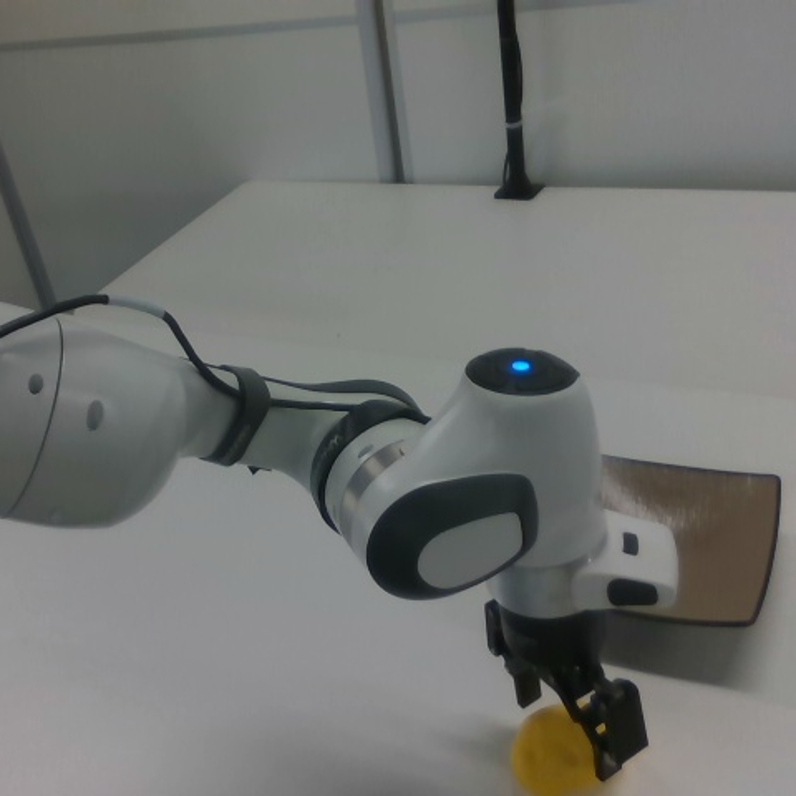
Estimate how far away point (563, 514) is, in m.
0.642
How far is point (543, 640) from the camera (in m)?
0.707
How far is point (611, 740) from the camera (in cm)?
71.7
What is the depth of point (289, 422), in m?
0.677
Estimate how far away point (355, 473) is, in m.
0.640
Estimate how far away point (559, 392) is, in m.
0.608
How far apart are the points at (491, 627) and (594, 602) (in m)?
0.153
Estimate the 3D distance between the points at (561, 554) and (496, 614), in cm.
15.8
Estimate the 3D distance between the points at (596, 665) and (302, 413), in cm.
28.3
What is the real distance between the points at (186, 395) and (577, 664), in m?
0.361
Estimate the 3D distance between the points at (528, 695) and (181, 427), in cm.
45.2
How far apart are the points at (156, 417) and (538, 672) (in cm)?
41.9
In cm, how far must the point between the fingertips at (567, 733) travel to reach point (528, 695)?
4.5
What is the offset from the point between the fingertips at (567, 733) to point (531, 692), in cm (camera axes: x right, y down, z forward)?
-2.3, -2.4, 3.0
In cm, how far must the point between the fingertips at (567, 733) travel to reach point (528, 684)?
4.9
